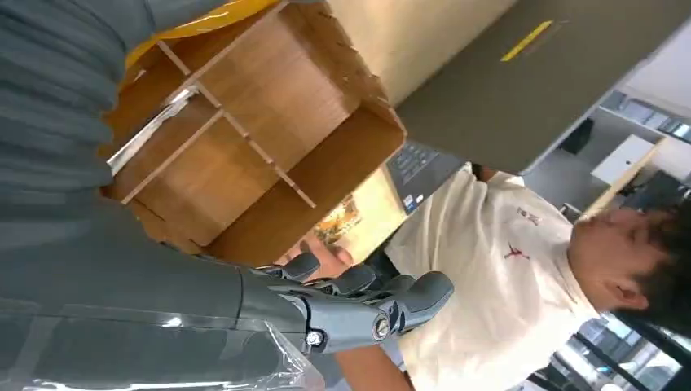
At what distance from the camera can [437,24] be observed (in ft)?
1.37

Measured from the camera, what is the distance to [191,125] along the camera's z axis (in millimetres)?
225

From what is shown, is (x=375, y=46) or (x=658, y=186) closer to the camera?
(x=375, y=46)

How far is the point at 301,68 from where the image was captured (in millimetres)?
277

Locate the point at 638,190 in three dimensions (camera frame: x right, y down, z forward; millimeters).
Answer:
(1885, -50, 2251)

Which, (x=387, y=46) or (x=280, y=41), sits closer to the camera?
(x=280, y=41)

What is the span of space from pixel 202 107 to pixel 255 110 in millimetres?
52

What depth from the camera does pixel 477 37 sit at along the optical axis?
473 millimetres

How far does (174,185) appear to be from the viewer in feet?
0.87

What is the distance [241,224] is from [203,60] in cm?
13.5

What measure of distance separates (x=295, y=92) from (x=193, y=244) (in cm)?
14.9

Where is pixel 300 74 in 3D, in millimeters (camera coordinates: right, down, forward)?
(-36, -98, 279)

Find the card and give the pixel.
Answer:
[338,221]

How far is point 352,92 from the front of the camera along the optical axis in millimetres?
304

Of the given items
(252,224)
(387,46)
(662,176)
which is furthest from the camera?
(662,176)

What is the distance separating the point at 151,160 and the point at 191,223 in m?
0.07

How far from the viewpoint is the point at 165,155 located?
0.22m

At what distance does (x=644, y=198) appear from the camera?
223.1cm
